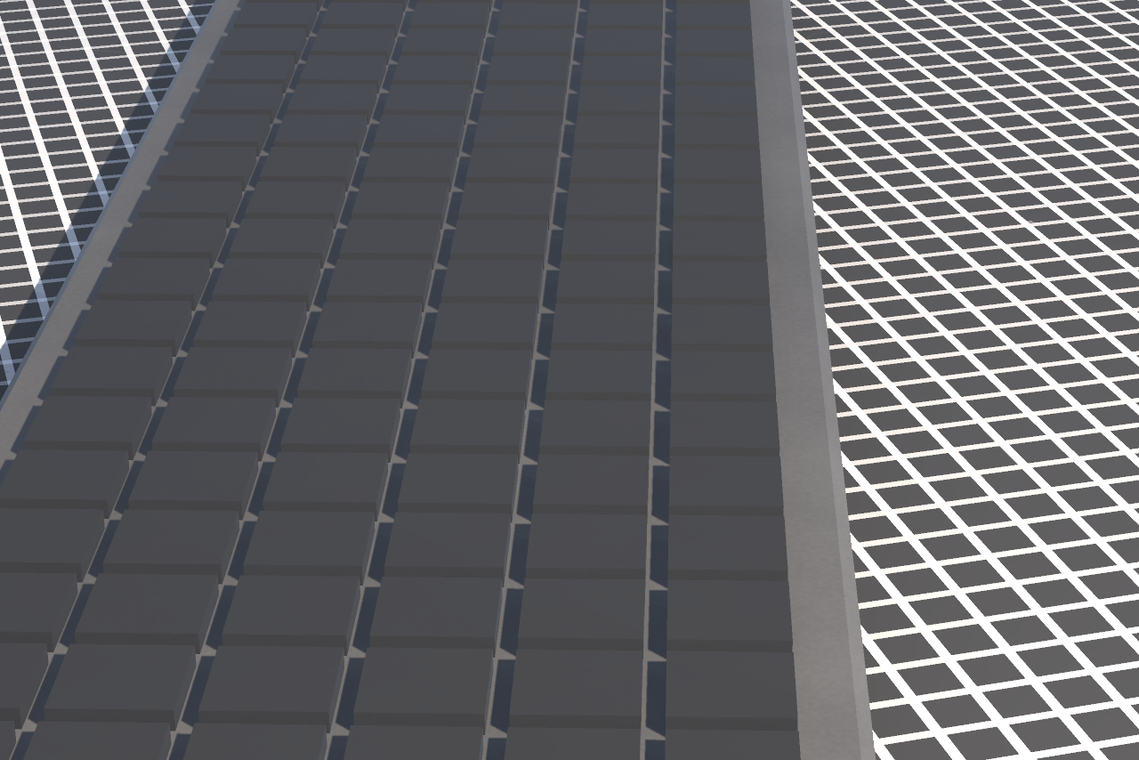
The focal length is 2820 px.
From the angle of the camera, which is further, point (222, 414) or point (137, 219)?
point (137, 219)

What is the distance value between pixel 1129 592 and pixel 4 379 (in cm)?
19.3

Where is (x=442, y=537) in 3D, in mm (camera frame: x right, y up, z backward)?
(-17, -21, -386)

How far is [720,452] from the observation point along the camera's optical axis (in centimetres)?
41.2

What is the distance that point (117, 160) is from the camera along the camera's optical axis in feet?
1.90

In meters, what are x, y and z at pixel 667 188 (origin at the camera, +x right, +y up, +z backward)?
(0.018, 0.035, -0.519)

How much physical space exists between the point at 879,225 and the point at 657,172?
0.05 metres

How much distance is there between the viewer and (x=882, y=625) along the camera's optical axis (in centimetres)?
39.7

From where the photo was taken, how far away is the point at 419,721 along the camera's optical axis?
1.129 feet

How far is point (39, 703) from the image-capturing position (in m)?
0.35

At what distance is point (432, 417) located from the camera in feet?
1.38

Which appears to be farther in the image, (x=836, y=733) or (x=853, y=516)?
(x=853, y=516)

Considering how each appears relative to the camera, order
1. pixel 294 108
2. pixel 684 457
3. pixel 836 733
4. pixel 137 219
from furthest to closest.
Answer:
pixel 294 108 > pixel 137 219 > pixel 684 457 > pixel 836 733

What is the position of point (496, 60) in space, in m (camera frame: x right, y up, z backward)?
(-0.015, 0.066, -0.581)

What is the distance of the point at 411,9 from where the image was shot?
625 mm

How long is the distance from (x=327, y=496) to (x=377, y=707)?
59 mm

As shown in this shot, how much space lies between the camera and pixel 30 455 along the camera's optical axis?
411 mm

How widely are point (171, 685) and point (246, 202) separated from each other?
7.05 inches

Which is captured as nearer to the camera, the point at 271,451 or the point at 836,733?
the point at 836,733

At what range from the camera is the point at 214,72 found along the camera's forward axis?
1.887 feet

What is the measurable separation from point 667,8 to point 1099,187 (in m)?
0.12

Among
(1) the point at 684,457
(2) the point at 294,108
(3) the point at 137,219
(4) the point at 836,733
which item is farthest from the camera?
(2) the point at 294,108

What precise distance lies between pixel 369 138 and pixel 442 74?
0.109 ft
